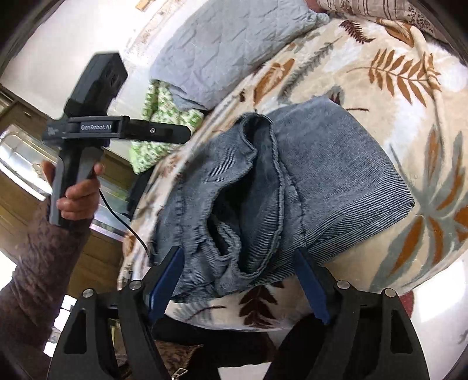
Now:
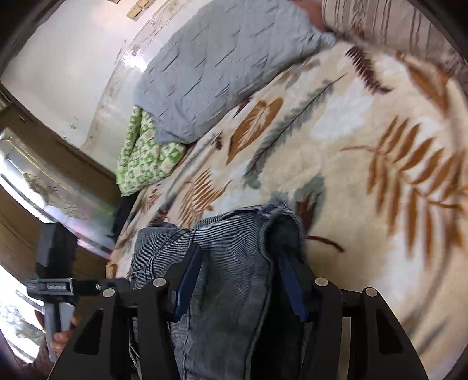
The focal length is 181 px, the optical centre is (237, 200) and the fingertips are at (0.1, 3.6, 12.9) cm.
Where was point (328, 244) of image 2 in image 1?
[355, 110]
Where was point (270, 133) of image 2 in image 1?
[290, 76]
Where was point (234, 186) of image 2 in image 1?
[269, 109]
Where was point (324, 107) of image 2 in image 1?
[329, 56]
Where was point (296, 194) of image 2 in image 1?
[323, 97]
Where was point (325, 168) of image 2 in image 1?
[339, 81]
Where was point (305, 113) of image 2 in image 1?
[315, 62]
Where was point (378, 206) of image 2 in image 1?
[380, 87]
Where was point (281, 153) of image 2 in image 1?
[303, 84]
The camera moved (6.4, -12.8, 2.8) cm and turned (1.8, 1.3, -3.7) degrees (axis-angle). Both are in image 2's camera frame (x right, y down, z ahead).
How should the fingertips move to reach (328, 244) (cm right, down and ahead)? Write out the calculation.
Match in image 1: (355, 110)
Lens distortion: too large to triangulate
Depth by eye ≈ 13.4 cm
Right of the camera ≈ 7.6 cm
Down from the camera ≈ 3.7 cm
From the fingertips = (right, down, depth) − fingertips = (7.6, 3.7, 13.4) − (0.1, 3.6, 12.9) = (7.5, 0.1, 0.5) cm
Would closing now pinch that exact spot? no
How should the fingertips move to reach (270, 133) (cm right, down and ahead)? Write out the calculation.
Match in image 1: (290, 76)
Lens distortion: too large to triangulate
Depth by eye ≈ 29.1 cm
Right of the camera ≈ 5.7 cm
Down from the camera ≈ -11.5 cm
From the fingertips = (right, down, depth) − fingertips = (5.7, -11.5, 29.1) − (0.1, 3.6, 12.9) = (5.6, -15.1, 16.2) cm
Would closing now pinch that exact spot? no
